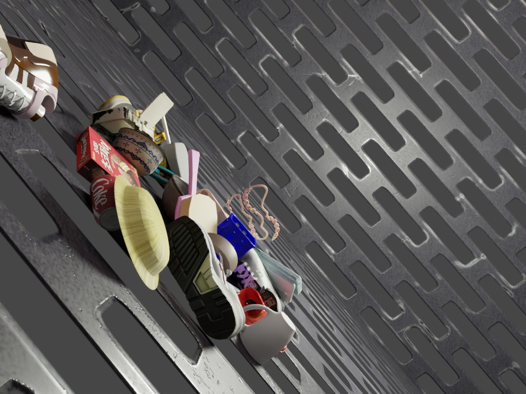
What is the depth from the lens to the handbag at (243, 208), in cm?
132.7
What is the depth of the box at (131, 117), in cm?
113.1
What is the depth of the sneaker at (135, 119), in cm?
127.9
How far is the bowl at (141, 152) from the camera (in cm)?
107.5
